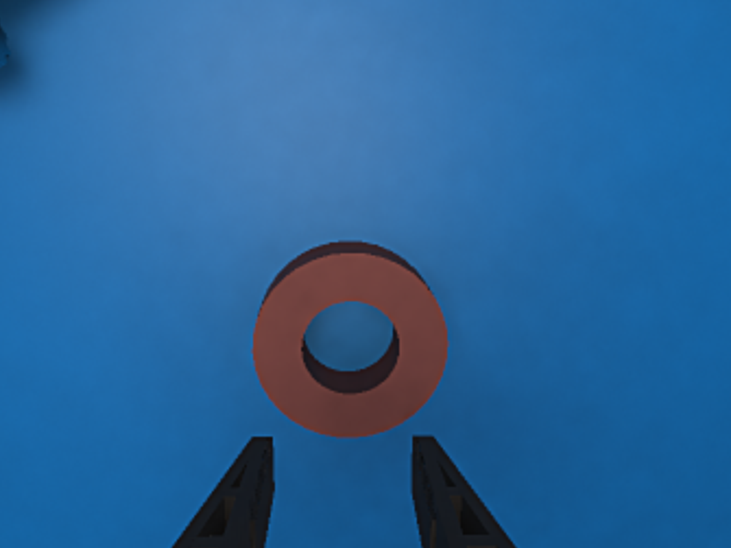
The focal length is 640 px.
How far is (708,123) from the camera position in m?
0.219

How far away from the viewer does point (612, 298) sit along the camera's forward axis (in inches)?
9.14

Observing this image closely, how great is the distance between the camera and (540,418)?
0.794 ft

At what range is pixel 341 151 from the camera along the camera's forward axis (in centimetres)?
21.3

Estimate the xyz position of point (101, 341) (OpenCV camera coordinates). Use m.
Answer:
(-0.093, 0.024, 0.224)

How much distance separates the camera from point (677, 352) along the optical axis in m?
0.239

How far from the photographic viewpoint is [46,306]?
219 millimetres

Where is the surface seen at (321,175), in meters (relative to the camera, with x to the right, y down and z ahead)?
(-0.015, -0.033, 0.215)

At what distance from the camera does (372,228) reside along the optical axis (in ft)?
0.722

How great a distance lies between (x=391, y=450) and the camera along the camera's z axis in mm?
242

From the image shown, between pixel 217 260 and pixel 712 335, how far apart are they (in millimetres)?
180

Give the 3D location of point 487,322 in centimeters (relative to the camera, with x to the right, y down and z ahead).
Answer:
(4.3, 1.7, 23.1)

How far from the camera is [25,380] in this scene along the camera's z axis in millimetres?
225
